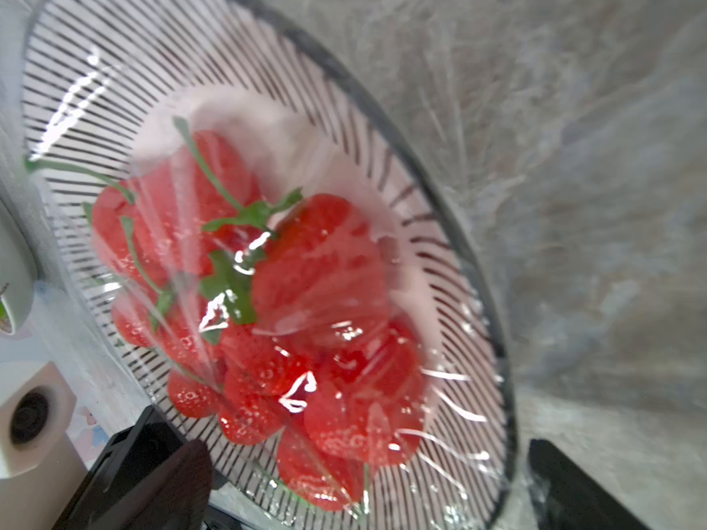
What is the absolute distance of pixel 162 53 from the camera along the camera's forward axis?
11.9cm

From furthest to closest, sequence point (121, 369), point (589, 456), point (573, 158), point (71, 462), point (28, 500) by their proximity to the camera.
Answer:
point (121, 369) > point (71, 462) > point (28, 500) > point (589, 456) > point (573, 158)

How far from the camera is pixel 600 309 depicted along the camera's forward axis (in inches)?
3.38

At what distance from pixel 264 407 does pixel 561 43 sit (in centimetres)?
13.8

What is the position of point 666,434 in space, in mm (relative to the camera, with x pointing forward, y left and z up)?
(89, -91, -46)

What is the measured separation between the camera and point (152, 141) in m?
0.146

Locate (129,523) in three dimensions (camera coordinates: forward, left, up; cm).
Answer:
(6.8, 4.4, -4.8)

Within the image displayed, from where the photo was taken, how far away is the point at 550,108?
0.245 ft

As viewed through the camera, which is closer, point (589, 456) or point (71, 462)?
point (589, 456)

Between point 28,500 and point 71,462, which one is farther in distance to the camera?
point 71,462

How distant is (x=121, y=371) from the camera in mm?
354

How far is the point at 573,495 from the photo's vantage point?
70 millimetres

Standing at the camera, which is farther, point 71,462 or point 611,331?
point 71,462

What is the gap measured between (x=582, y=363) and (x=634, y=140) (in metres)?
0.059

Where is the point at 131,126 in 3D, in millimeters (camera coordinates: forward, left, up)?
(152, 96, 57)

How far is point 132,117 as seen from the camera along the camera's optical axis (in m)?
0.149

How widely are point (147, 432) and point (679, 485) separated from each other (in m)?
0.244

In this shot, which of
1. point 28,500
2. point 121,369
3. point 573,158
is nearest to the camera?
point 573,158

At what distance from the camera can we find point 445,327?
0.114m

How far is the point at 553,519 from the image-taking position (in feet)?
0.260

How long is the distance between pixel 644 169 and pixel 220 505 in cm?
46.2

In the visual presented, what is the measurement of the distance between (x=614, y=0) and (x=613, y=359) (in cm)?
8.2
